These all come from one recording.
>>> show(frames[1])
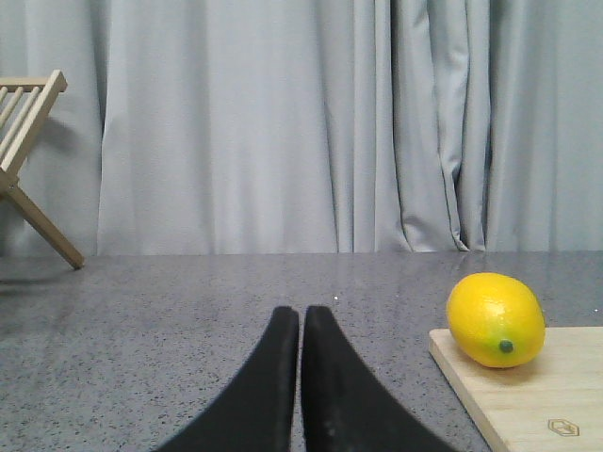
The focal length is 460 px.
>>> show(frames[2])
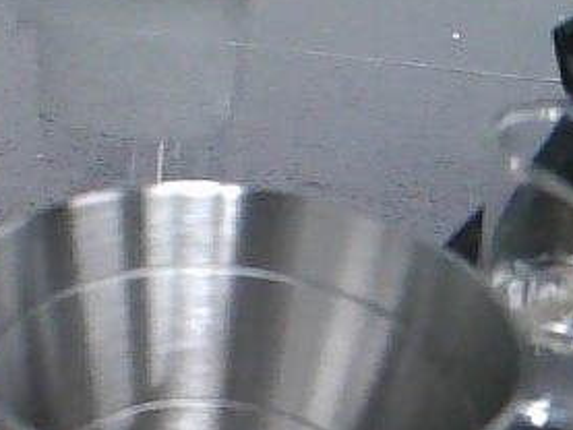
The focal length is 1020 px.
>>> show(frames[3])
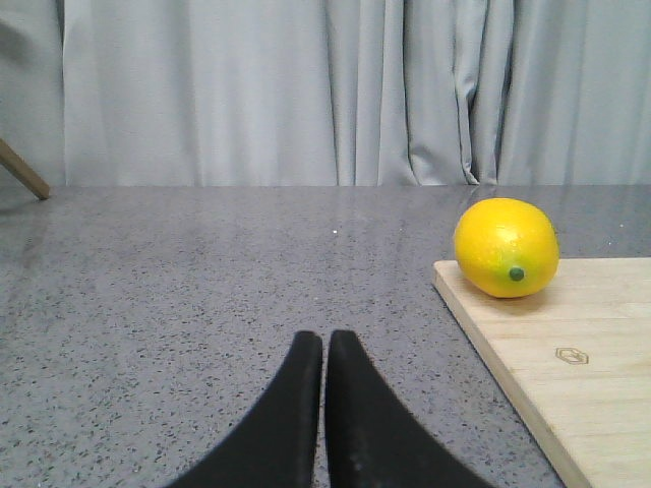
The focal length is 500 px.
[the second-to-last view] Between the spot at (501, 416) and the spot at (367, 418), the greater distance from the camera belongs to the spot at (367, 418).
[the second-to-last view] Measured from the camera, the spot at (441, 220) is 50.1 centimetres away.
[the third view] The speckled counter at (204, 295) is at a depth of 38.5 centimetres.
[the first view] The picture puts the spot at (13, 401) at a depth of 34.0 centimetres.
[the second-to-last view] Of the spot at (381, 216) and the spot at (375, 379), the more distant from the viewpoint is the spot at (381, 216).
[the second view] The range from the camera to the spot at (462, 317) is 9.1 centimetres.
